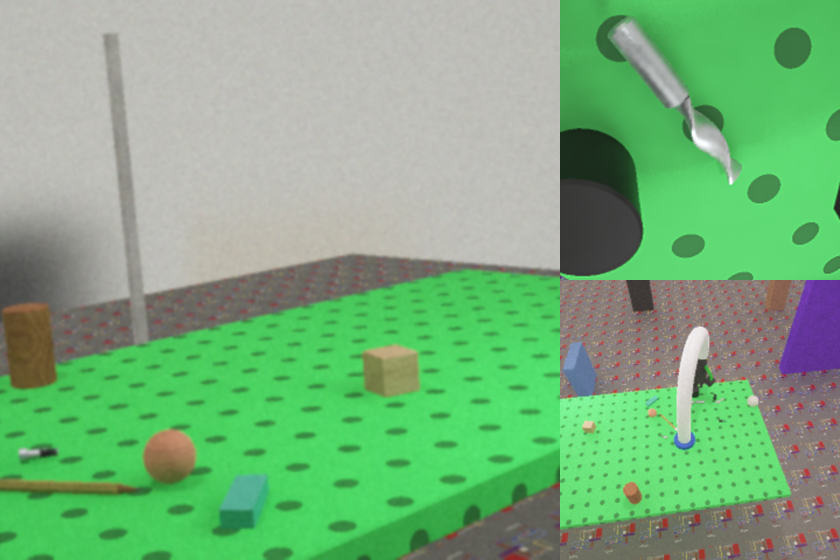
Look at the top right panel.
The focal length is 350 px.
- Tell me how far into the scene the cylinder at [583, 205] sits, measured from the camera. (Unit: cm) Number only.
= 11.6
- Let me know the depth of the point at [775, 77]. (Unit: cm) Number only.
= 15.6
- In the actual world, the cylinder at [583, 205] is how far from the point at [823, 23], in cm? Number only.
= 12.7
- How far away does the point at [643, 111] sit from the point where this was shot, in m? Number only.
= 0.149
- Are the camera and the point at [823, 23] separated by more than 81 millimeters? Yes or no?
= yes
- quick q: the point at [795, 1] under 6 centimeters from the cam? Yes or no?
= no
